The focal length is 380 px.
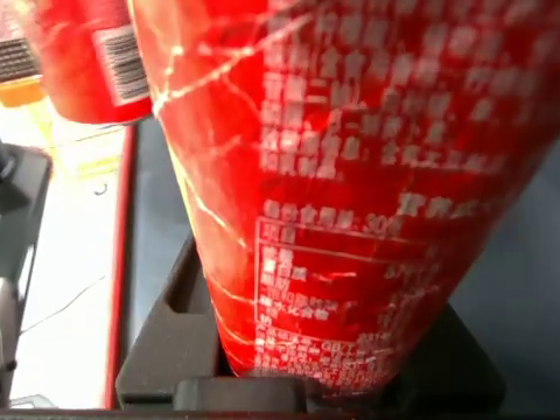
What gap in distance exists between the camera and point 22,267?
372 mm

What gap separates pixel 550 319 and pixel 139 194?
0.867ft

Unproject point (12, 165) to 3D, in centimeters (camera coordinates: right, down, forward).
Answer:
(-31.9, -5.4, 43.5)

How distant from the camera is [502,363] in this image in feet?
0.66

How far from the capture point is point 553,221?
0.26 m

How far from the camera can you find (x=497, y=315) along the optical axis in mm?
217

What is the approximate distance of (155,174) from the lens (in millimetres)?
281

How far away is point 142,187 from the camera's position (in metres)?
0.27

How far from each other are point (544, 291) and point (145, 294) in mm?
231

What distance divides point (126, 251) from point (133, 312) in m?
0.04

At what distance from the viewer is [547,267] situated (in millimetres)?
235

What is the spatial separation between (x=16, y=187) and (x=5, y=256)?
0.314 ft

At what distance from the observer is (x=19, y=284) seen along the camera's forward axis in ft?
1.18

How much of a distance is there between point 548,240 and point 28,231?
469mm

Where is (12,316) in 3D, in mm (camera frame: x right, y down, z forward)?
(-250, 100, 340)

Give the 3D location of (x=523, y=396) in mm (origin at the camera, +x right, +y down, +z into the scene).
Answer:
(120, 92, 191)

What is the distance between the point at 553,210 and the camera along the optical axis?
10.38 inches

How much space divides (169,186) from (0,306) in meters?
0.21
